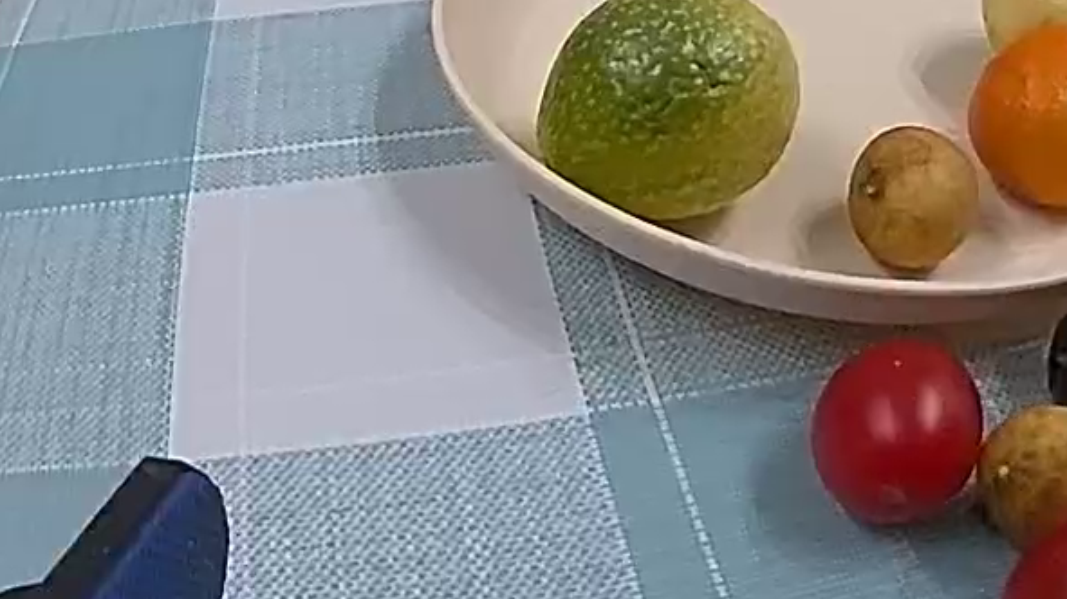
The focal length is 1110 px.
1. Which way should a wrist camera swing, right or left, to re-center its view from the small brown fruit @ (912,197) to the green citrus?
left
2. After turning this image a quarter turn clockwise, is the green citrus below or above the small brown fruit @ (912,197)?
above
